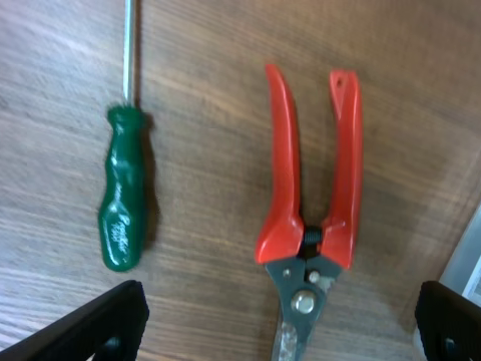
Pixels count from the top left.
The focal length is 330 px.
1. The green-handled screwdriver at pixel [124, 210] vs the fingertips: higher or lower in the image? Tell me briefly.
In the image, the green-handled screwdriver at pixel [124, 210] appears higher than the fingertips.
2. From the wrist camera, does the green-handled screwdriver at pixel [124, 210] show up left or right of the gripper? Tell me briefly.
Left!
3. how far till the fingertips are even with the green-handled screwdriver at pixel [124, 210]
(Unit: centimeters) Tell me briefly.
Estimated 4.7 cm.
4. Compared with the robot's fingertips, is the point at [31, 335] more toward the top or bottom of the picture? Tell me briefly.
The point at [31, 335] is nearer the bottom of the picture than the robot's fingertips.
